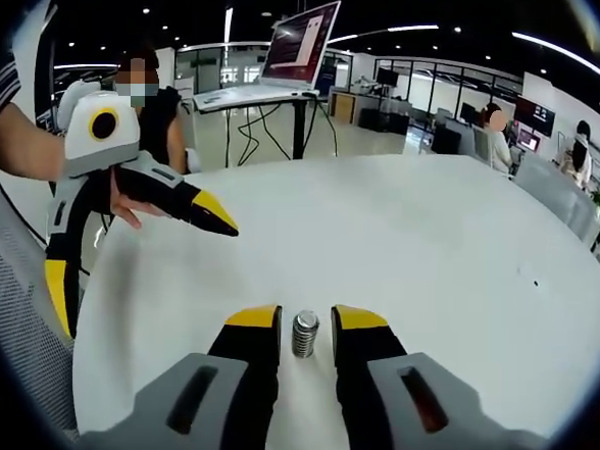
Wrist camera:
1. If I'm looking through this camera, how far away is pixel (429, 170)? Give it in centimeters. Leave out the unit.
56.6
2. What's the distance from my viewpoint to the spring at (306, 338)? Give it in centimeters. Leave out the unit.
12.2
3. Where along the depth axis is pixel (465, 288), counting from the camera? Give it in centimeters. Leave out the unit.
20.5
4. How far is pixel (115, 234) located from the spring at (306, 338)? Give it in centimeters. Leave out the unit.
31.2
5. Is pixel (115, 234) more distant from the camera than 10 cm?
yes
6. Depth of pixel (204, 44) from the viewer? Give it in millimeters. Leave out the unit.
3488
